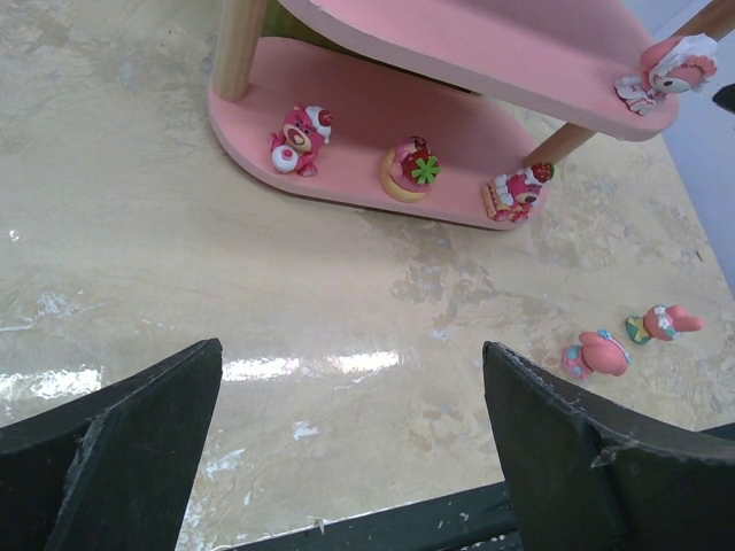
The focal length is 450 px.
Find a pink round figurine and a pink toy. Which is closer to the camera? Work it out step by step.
Pink round figurine: pixel (680, 63), depth ≈ 30.9 cm
Pink toy: pixel (304, 132), depth ≈ 36.2 cm
Compare the depths: 30.9 < 36.2
Closer to the camera: pink round figurine
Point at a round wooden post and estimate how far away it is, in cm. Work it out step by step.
Pixel: (241, 23)
Opposite edges: (218, 44), (254, 51)
Apparent size = √((254 - 218)² + (51 - 44)²) = 37 px
Real size ≈ 2.8 cm
Depth = focal length · real size / apparent size = 450 · 2.8 / 37 = 34.1 cm
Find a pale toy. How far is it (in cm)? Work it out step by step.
Pixel: (409, 167)
Opposite edges: (387, 193), (430, 150)
Apparent size = √((430 - 387)² + (193 - 150)²) = 61 px
Real size ≈ 5.6 cm
Depth = focal length · real size / apparent size = 450 · 5.6 / 61 = 41.3 cm
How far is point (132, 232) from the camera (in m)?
0.349
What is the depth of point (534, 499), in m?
0.102
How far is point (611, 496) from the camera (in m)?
0.070
